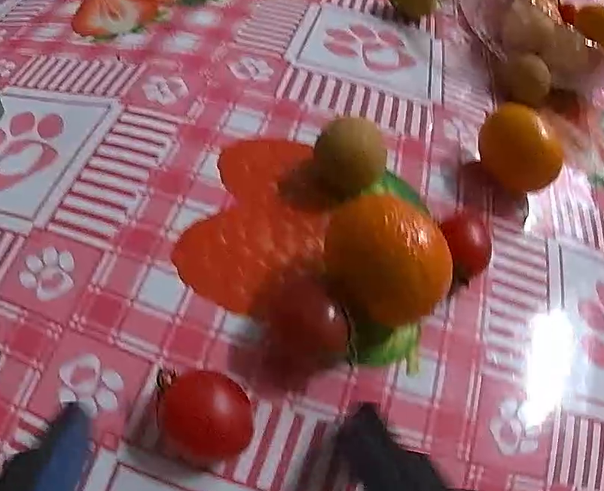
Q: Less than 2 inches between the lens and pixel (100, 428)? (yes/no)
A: No
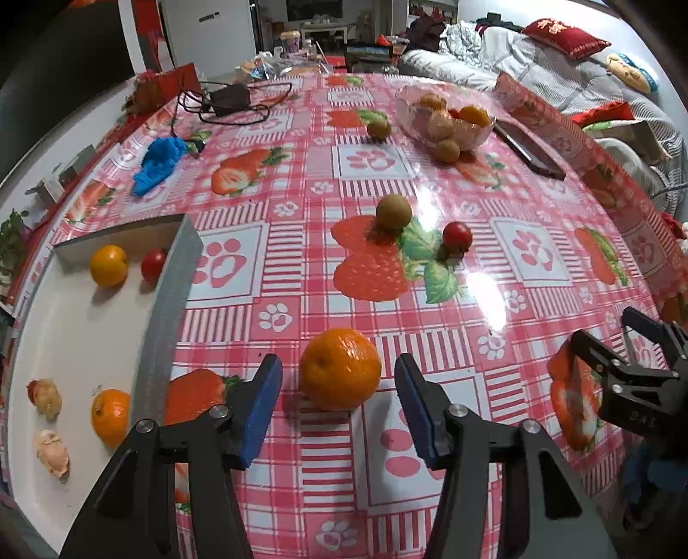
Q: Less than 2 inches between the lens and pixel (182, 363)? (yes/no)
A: No
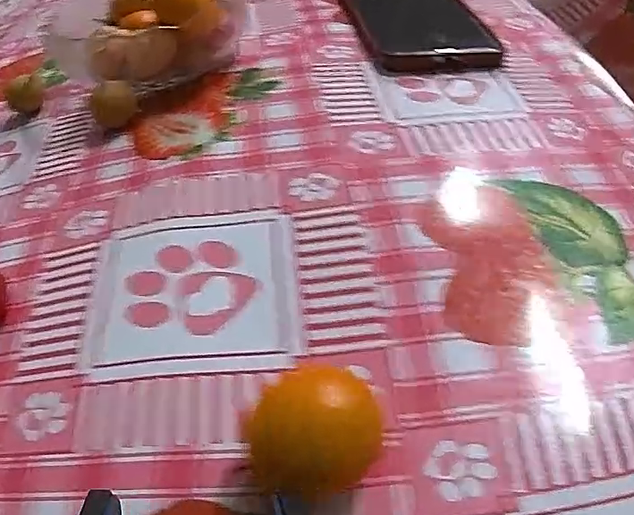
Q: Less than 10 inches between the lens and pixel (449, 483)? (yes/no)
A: Yes
